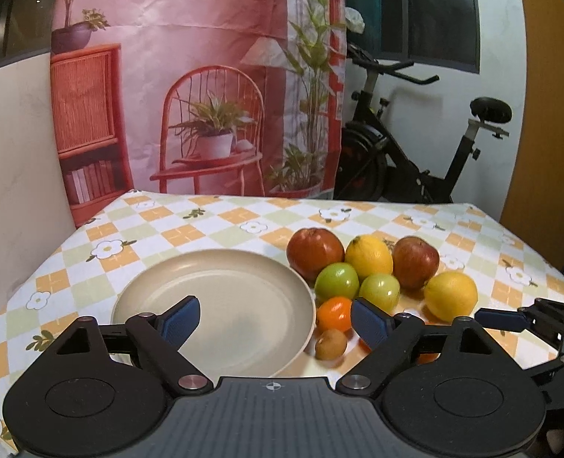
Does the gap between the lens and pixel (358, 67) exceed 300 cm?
No
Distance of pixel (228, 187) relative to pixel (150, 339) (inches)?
They're about 39.0 in apart.
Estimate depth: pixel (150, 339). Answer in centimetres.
Around 7.9 cm.
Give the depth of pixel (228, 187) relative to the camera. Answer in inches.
Depth: 40.8 in.
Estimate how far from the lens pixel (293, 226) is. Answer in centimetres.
Roughly 46.0 cm from the viewpoint.
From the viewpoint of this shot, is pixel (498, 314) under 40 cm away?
Yes
